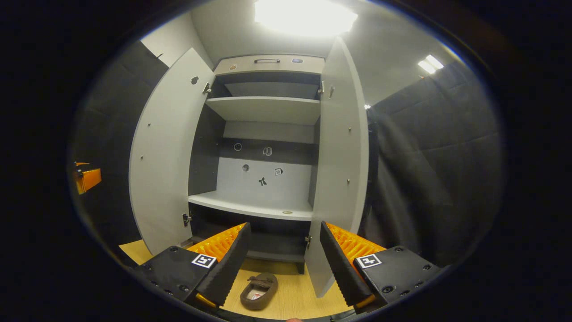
If I'm looking through this camera, how far away is the grey shoe cabinet at (268,129)? Roughly is fine. Don't use digits.

twenty-nine inches

If I'm looking through this camera, how far away is the spot at (363,138)? Roughly is fine. Don't use digits.

eight inches

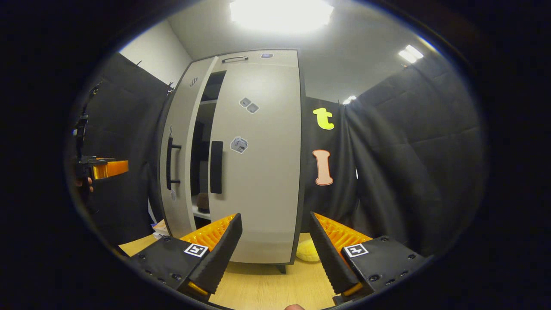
If I'm looking through this camera, how far away is the shelf at (205,216)? Roughly is fine. Don't use digits.

fifteen inches

If I'm looking through this camera, how far away is the spot at (279,109)? Roughly is fine. Don't use digits.

fourteen inches

